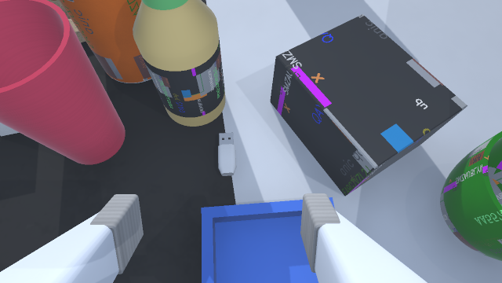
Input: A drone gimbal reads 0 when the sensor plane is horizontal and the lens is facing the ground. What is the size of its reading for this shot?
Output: ~27°.
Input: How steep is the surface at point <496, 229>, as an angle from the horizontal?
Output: ~89°.
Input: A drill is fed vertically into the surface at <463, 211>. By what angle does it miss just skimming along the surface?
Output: ~6°.
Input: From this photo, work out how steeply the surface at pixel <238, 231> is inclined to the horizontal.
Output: ~0°.
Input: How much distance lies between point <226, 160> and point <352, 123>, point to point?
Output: ~9.9 cm.
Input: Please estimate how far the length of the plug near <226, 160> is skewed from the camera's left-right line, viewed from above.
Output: ~86°.
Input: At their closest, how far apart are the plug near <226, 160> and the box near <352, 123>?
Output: ~4.7 cm.
